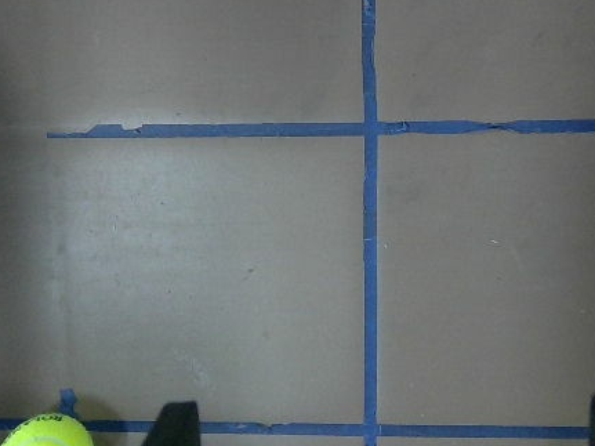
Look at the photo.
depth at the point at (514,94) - 46 cm
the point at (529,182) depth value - 47 cm
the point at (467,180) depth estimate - 47 cm
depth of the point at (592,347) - 48 cm
